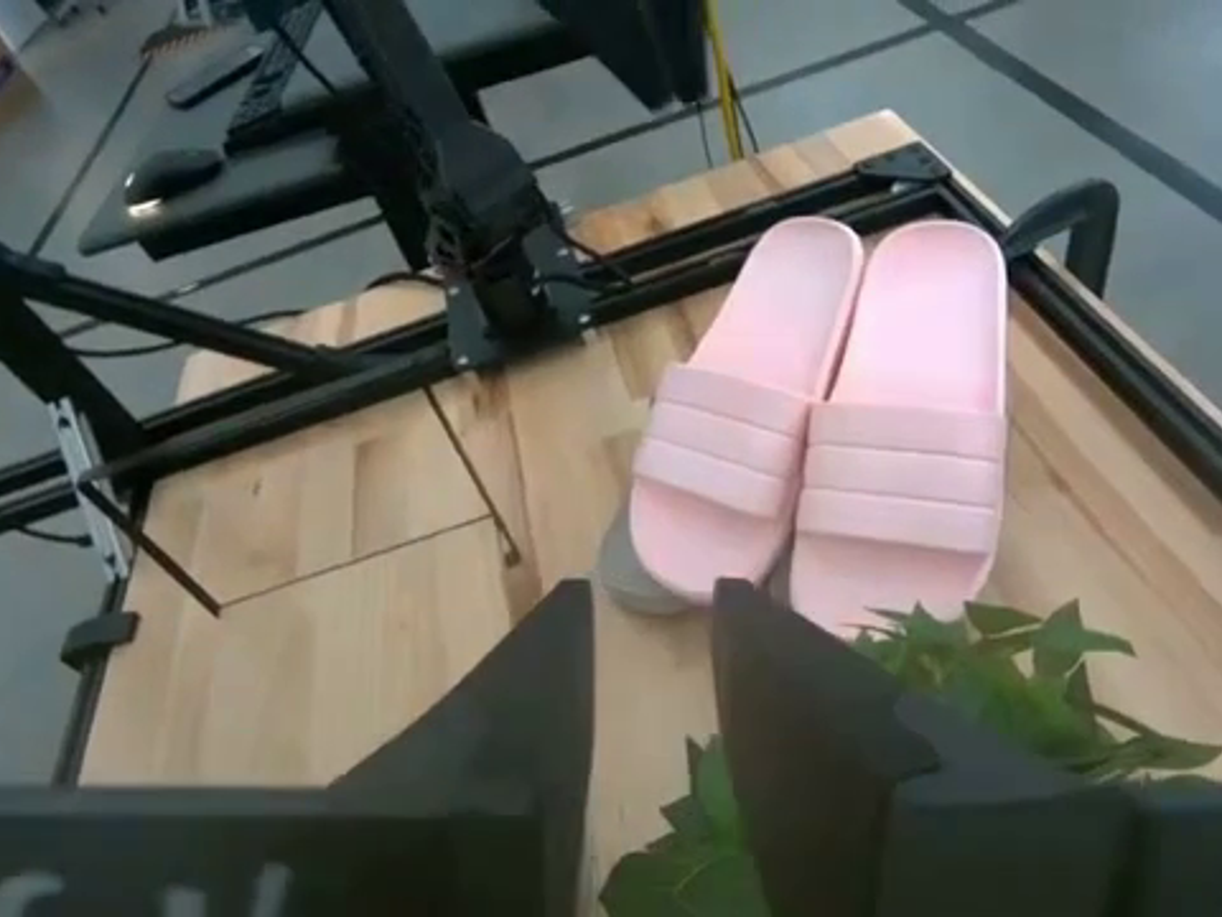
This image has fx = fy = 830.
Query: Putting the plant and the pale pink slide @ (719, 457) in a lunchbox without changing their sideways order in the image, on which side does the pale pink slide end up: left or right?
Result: Left.
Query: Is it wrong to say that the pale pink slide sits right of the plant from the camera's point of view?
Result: Yes.
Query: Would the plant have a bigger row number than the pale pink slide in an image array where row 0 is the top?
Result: Yes.
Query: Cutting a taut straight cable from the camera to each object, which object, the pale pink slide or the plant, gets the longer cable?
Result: The pale pink slide.
